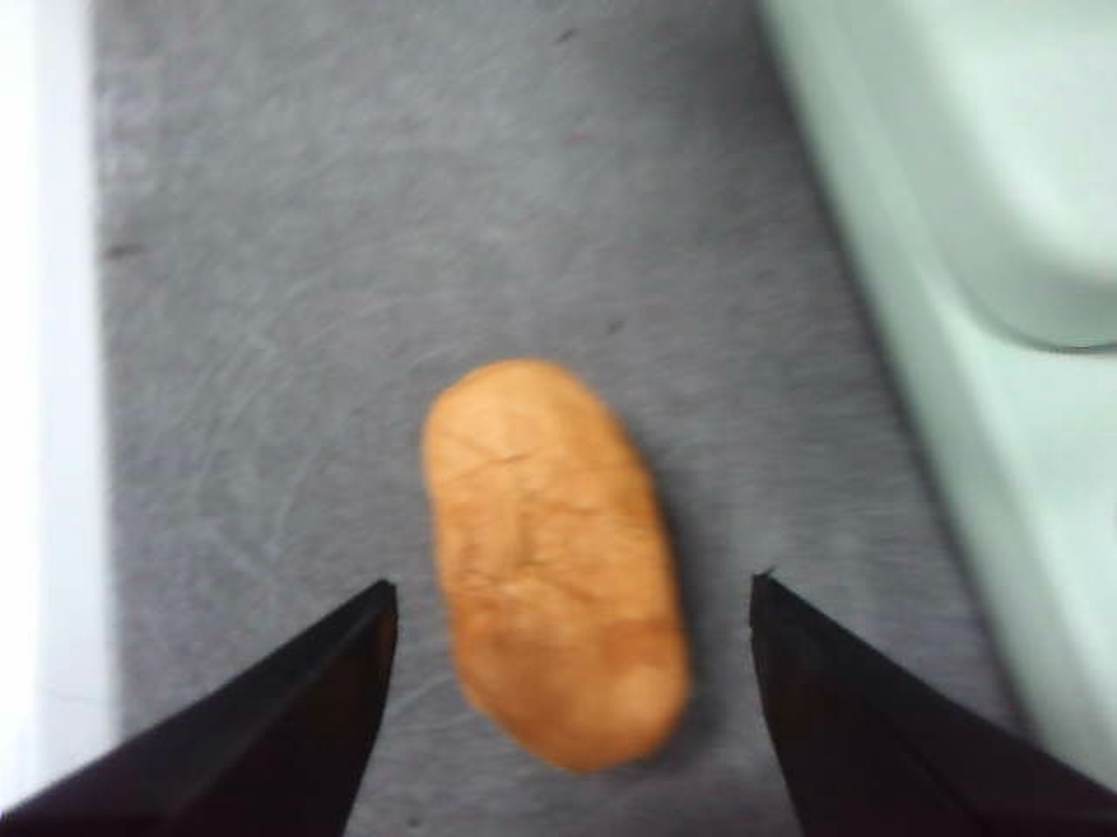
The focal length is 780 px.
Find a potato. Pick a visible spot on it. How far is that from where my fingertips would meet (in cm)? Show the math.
Where the fingertips would meet: at (578, 604), depth ≈ 12.3 cm
Potato: at (555, 576), depth ≈ 16.6 cm
Ahead = object depth - fingertip depth = 16.6 - 12.3 = 4.3 cm
Right of the fingertips ≈ -0.4 cm
Down from the fingertips ≈ 0.4 cm
Total distance = √(ahead² + right² + down²) = √(4.3² + (-0.4)² + 0.4²) = 4.3 cm
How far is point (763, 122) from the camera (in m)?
0.263
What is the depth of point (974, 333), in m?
0.179
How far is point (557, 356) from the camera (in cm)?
22.9
